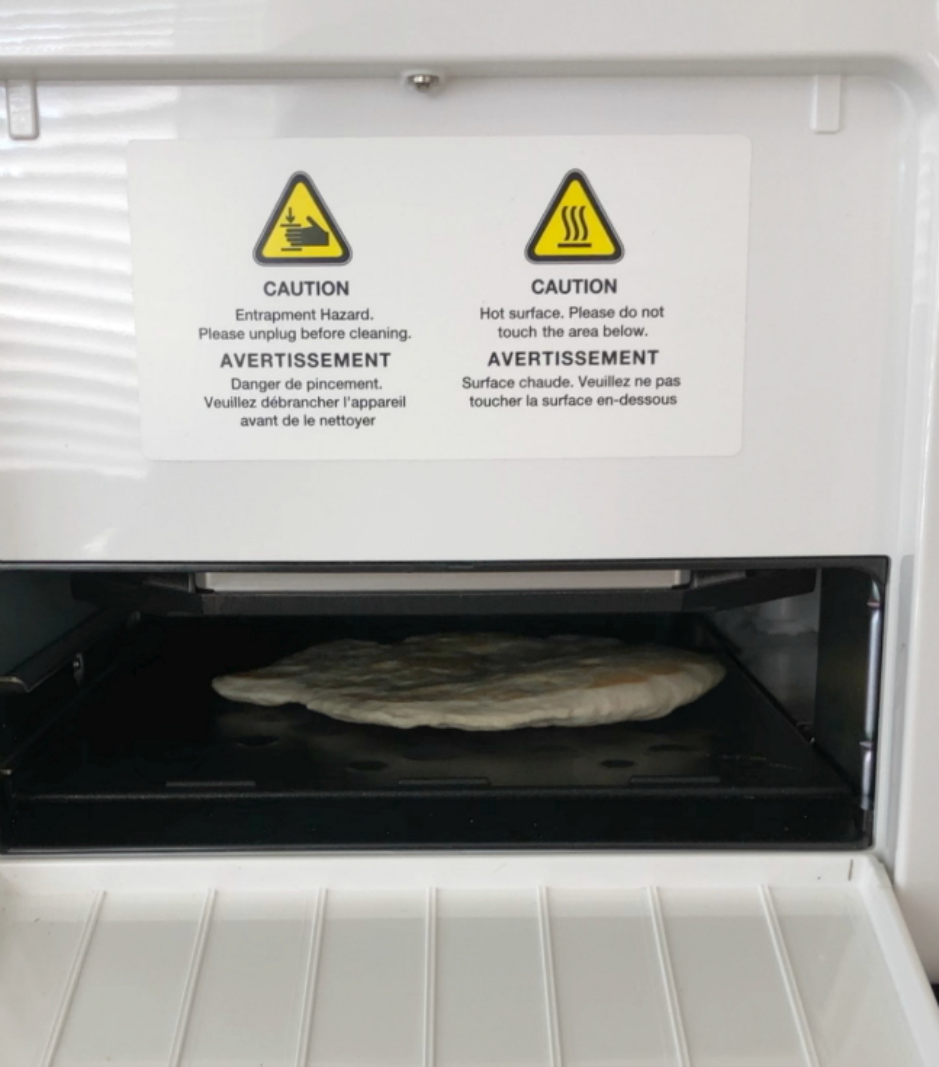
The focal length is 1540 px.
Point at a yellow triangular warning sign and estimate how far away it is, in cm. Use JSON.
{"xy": [302, 230], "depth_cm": 37.9}
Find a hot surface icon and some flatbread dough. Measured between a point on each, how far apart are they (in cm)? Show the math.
Hot surface icon: at (575, 227), depth ≈ 38.0 cm
Flatbread dough: at (482, 681), depth ≈ 51.5 cm
Gap across the image ≈ 12.7 cm
Depth gap = 51.5 − 38.0 = 13.5 cm
Total distance = √(gap across the image² + depth gap²) = √(12.7² + 13.5²) = 18.5 cm
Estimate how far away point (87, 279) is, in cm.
38.1
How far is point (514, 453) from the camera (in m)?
0.387
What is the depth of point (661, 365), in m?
0.386
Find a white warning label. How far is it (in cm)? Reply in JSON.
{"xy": [439, 298], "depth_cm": 38.3}
